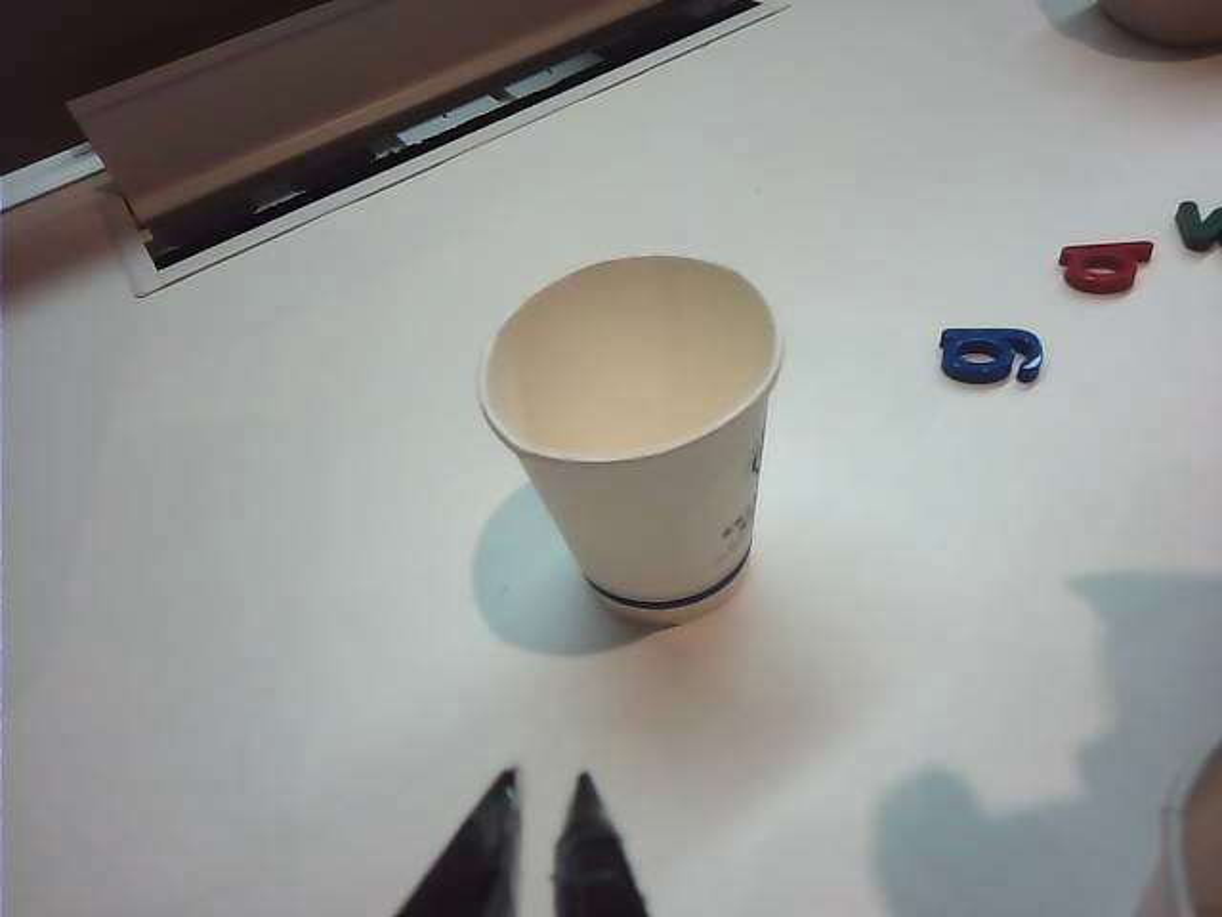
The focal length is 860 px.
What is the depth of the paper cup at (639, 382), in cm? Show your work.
Real size ≈ 9.1 cm
Endpoints: (571, 274), (748, 555)
Size in the image = √((748 - 571)² + (555 - 274)²) = 332 px
Depth = focal length × real size / size in the image = 860 × 9.1 / 332 = 23.6 cm
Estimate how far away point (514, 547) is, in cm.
27.9
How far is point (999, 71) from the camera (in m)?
0.43
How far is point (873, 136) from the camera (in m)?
0.41
